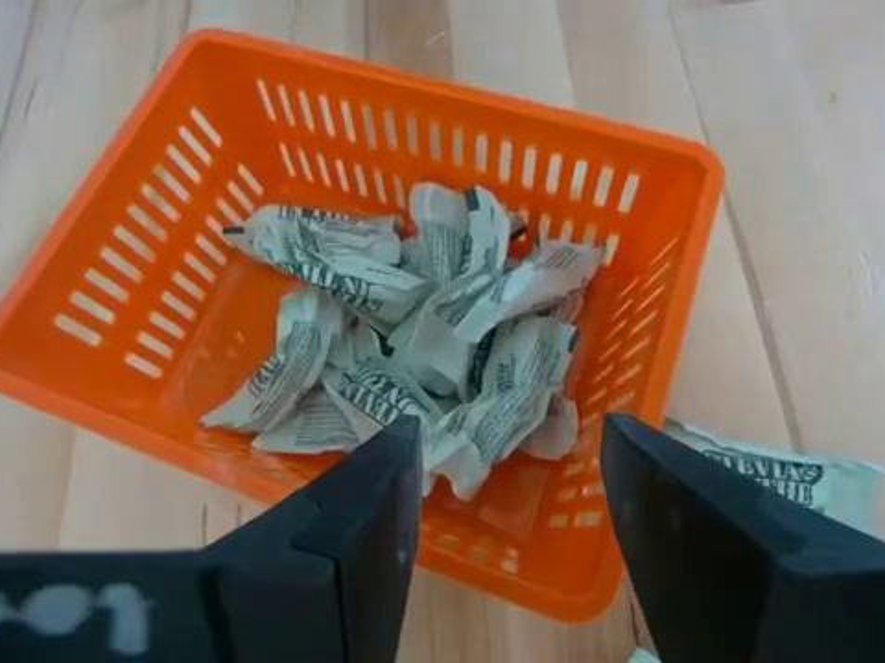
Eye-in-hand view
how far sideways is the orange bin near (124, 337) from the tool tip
Approximately 10.8 centimetres left.
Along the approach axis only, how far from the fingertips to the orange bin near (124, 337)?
Approximately 6.4 centimetres.
